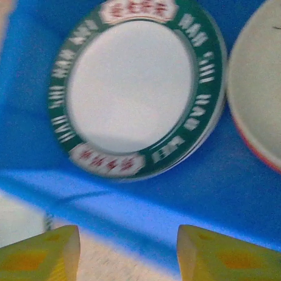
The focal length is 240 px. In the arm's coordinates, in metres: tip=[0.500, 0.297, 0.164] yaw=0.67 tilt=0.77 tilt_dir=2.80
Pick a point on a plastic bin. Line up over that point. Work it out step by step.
Plastic bin: pixel (112, 201)
Going straight down, the gripper lands at: (198, 210)
Offset right in the image ≈ -0.066 m
Offset up in the image ≈ 0.009 m
Image right, in the arm's axes = (cos(yaw), sin(yaw)) = (cos(0.67), sin(0.67)) = (0.784, 0.621)
Image up, in the arm's axes = (-sin(yaw), cos(yaw)) = (-0.621, 0.784)
Move = offset right × image right + offset up × image up = -0.066 × (0.784, 0.621) + 0.009 × (-0.621, 0.784) = (-0.057, -0.034) m
Target = tip + move = (0.500, 0.297) + (-0.057, -0.034) = (0.443, 0.263) m
Length of the move = √((-0.057)² + (-0.034)²) = 0.066 m
Already lined up (within 0.02 m)? 0.066 ≥ 0.02, so no
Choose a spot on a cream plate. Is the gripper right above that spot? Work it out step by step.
Cream plate: pixel (276, 85)
Going straight down, the gripper lands at: (198, 210)
Offset right in the image ≈ 0.069 m
Offset up in the image ≈ 0.096 m
Image right, in the arm's axes = (cos(yaw), sin(yaw)) = (cos(0.67), sin(0.67)) = (0.784, 0.621)
Image up, in the arm's axes = (-sin(yaw), cos(yaw)) = (-0.621, 0.784)
Move = offset right × image right + offset up × image up = 0.069 × (0.784, 0.621) + 0.096 × (-0.621, 0.784) = (-0.006, 0.118) m
Target = tip + move = (0.500, 0.297) + (-0.006, 0.118) = (0.494, 0.415) m
Length of the move = √((-0.006)² + 0.118²) = 0.118 m
Lined up (within 0.02 m)? 0.118 ≥ 0.02, so no
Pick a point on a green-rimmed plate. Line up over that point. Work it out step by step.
Green-rimmed plate: pixel (133, 91)
Going straight down, the gripper lands at: (198, 210)
Offset right in the image ≈ -0.053 m
Offset up in the image ≈ 0.116 m
Image right, in the arm's axes = (cos(yaw), sin(yaw)) = (cos(0.67), sin(0.67)) = (0.784, 0.621)
Image up, in the arm's axes = (-sin(yaw), cos(yaw)) = (-0.621, 0.784)
Move = offset right × image right + offset up × image up = -0.053 × (0.784, 0.621) + 0.116 × (-0.621, 0.784) = (-0.114, 0.058) m
Target = tip + move = (0.500, 0.297) + (-0.114, 0.058) = (0.386, 0.355) m
Length of the move = √((-0.114)² + 0.058²) = 0.128 m
Already lined up (within 0.02 m)? 0.128 ≥ 0.02, so no
